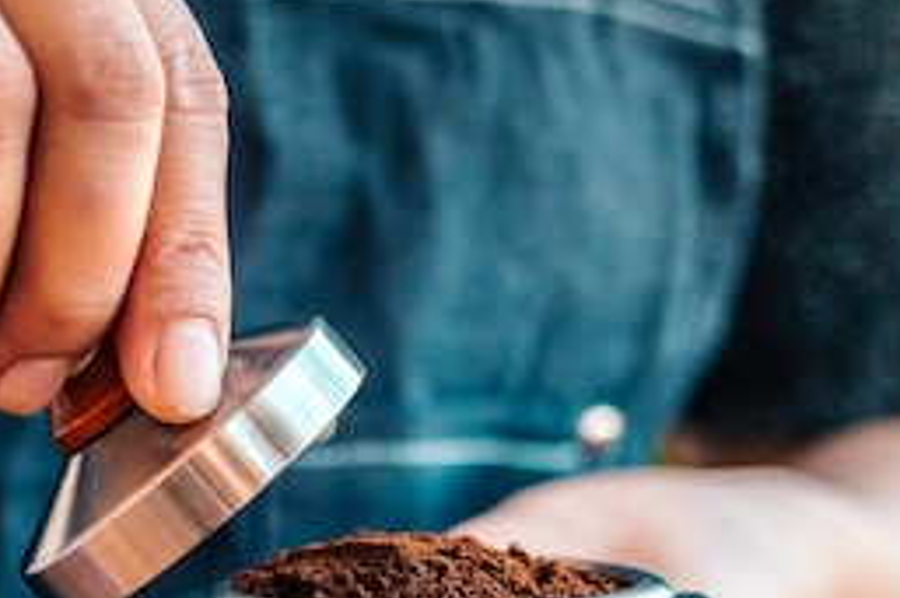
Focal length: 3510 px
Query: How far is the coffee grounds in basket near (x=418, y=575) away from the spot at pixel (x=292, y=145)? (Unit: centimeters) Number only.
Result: 17.7
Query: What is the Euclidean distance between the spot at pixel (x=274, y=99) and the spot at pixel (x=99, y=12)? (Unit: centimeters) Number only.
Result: 18.6
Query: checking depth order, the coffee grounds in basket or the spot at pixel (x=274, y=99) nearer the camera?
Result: coffee grounds in basket
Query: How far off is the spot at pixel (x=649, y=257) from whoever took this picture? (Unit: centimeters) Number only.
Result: 76.3
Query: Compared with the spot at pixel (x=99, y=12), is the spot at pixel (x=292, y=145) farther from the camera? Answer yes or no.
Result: yes
